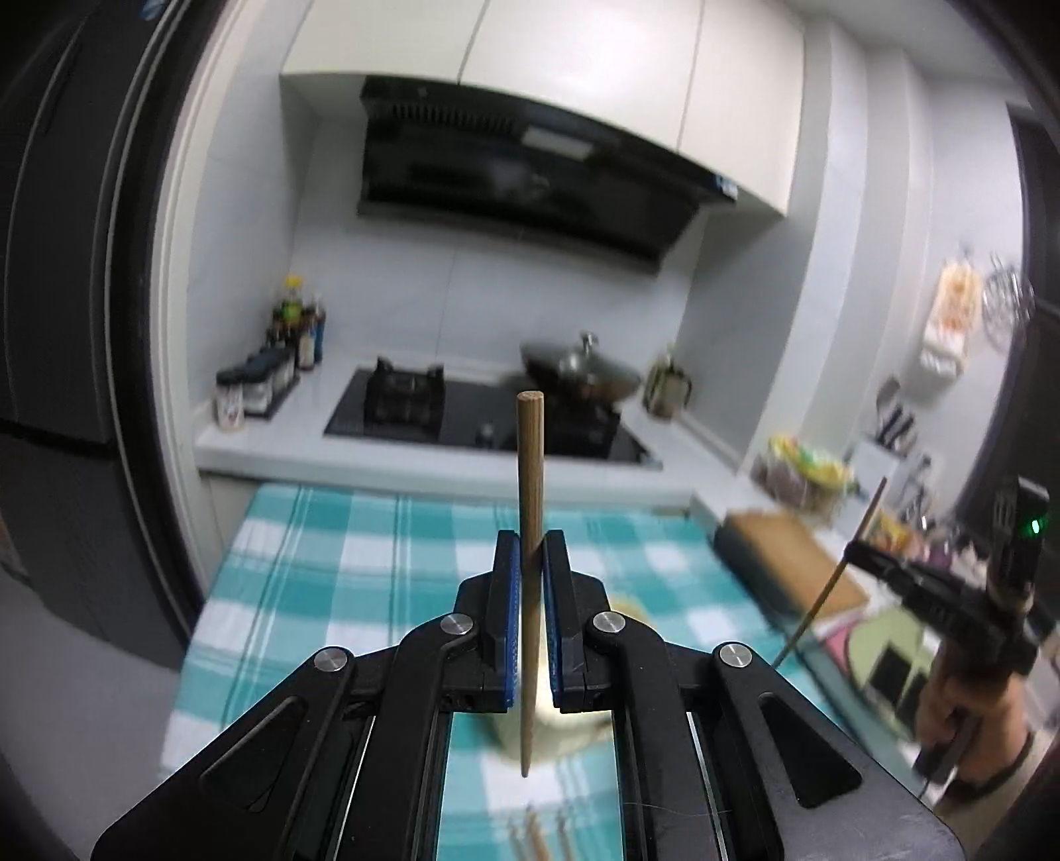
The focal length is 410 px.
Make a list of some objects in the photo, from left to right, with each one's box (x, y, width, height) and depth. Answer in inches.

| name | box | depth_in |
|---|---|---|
| seasoning jar | [215, 368, 29, 64] | 23.9 |
| seasoning jar | [242, 357, 31, 59] | 26.8 |
| seasoning jar | [272, 347, 22, 49] | 32.4 |
| sauce bottle | [281, 275, 22, 56] | 35.0 |
| black gas stove | [325, 358, 334, 110] | 33.8 |
| black range hood | [358, 76, 379, 195] | 31.2 |
| glass kettle | [643, 345, 49, 76] | 49.9 |
| wooden cutting board | [725, 511, 143, 108] | 26.6 |

